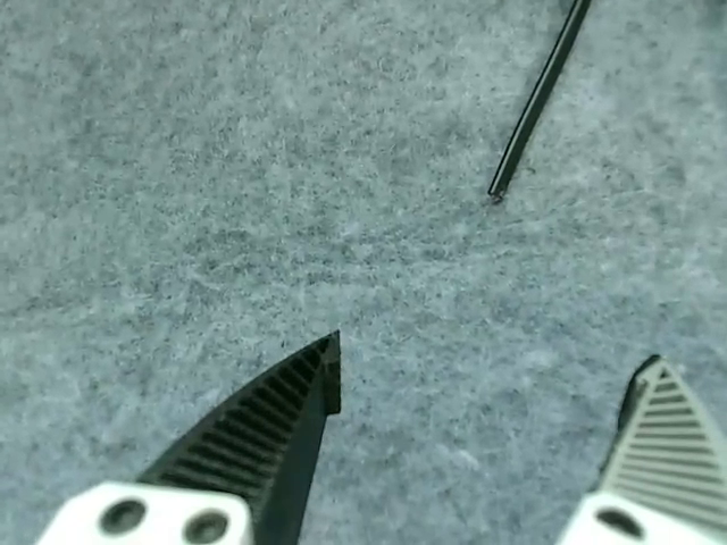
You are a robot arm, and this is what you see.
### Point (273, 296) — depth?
about 14.5 centimetres

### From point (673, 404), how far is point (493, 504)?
about 5.3 centimetres

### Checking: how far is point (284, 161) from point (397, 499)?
about 9.7 centimetres

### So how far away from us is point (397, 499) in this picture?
about 13.1 centimetres

